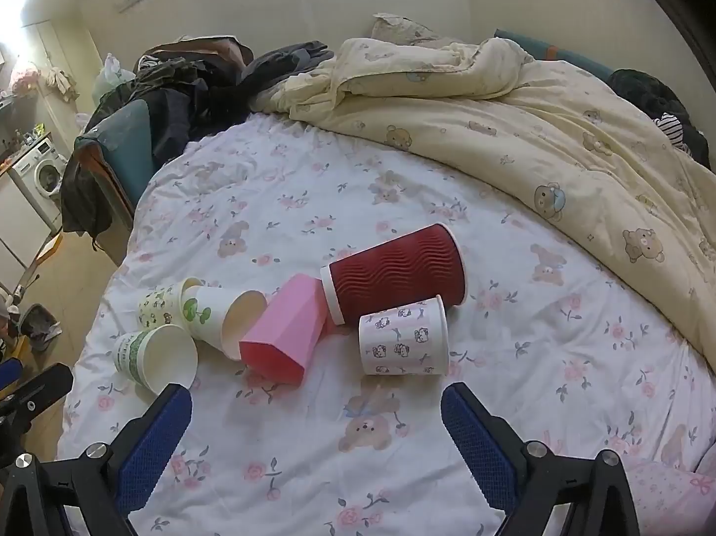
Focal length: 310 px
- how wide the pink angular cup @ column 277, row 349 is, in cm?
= 5.4
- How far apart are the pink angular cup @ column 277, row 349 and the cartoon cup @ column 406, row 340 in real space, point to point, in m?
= 0.102
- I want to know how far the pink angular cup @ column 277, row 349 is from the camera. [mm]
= 239
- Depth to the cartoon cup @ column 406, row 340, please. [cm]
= 22.7
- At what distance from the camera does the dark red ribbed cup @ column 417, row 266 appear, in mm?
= 255
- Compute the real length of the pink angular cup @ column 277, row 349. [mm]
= 107
